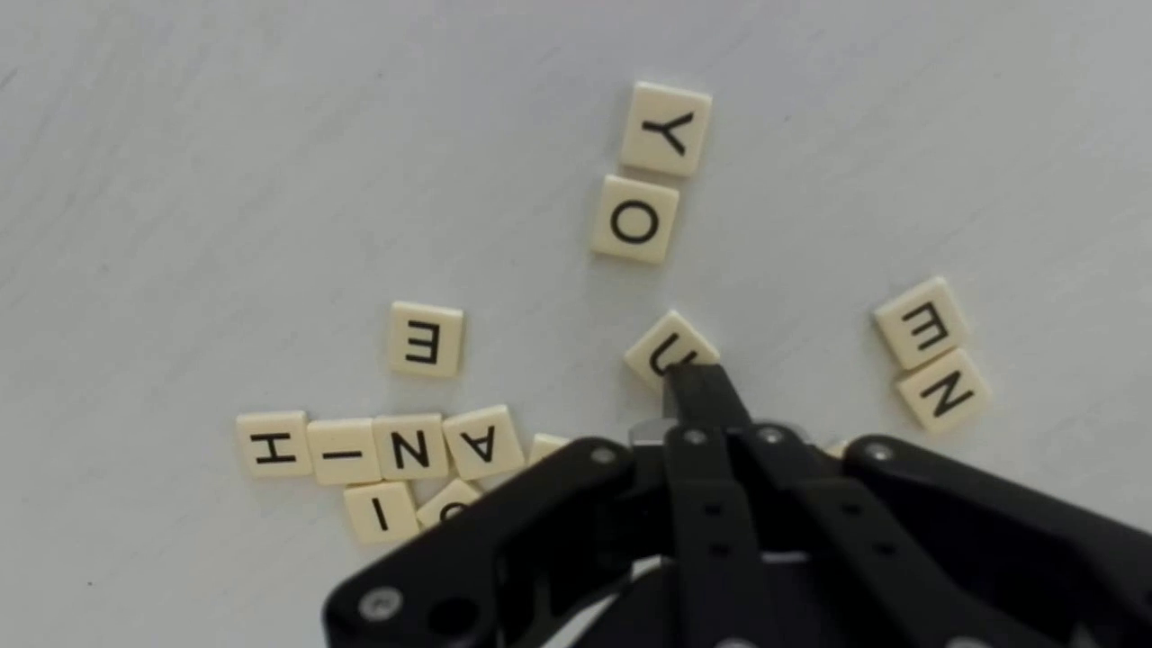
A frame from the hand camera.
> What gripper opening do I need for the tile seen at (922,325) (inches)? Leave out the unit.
0.7
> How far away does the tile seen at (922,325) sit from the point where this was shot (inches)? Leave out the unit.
6.6
